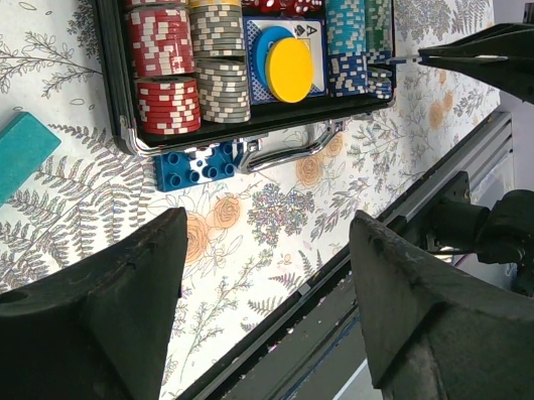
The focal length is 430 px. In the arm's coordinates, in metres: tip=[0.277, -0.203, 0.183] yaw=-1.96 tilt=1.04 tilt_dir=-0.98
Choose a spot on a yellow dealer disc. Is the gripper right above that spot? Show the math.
Yellow dealer disc: pixel (288, 61)
Going straight down, the gripper lands at: (81, 178)
Gap right in the image ≈ 0.144 m
Gap up in the image ≈ 0.083 m
Image right, in the arm's axes = (cos(yaw), sin(yaw)) = (cos(-1.96), sin(-1.96)) = (-0.379, -0.925)
Image up, in the arm's axes = (-sin(yaw), cos(yaw)) = (0.925, -0.379)
Move = gap right × image right + gap up × image up = 0.144 × (-0.379, -0.925) + 0.083 × (0.925, -0.379) = (0.022, -0.165) m
Goal = tip + move = (0.277, -0.203) + (0.022, -0.165) = (0.299, -0.368) m
Length of the move = √(0.022² + (-0.165)²) = 0.166 m
Lined up (within 0.02 m)? 0.166 ≥ 0.02, so no
